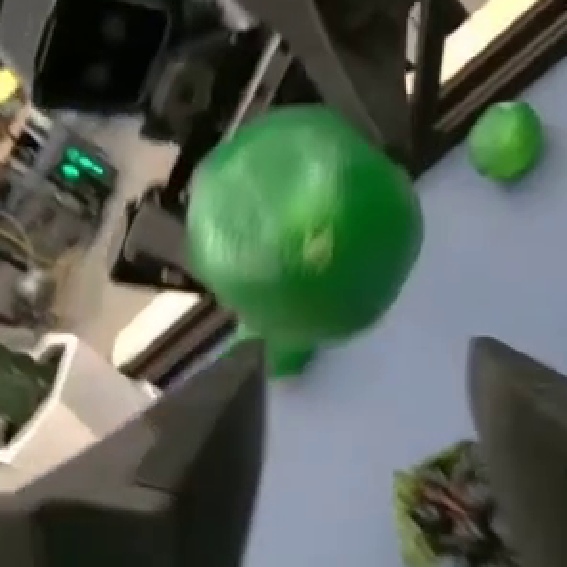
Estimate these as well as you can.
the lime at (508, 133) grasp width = 2.2 in
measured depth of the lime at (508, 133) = 18.3 in
